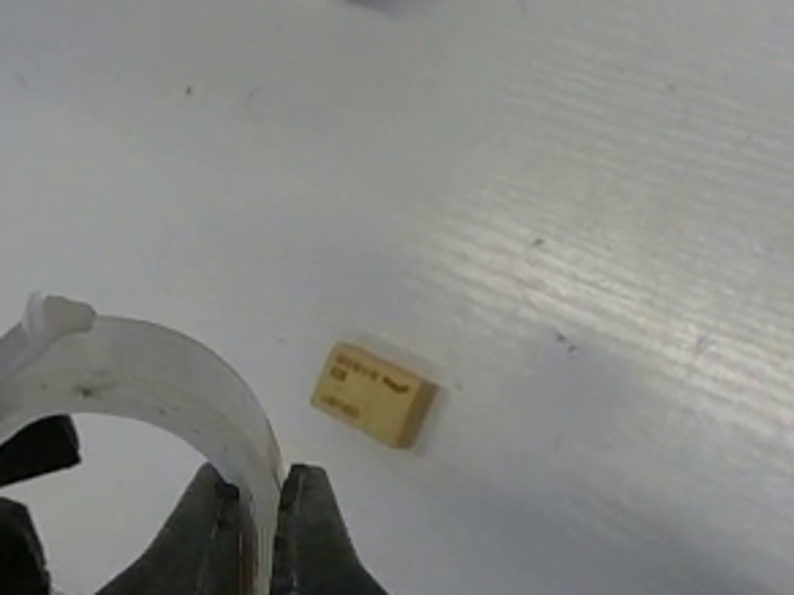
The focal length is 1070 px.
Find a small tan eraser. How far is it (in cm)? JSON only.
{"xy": [382, 398], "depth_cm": 31.6}
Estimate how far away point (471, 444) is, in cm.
31.2
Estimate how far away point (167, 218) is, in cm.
38.2
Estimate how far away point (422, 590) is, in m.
0.314
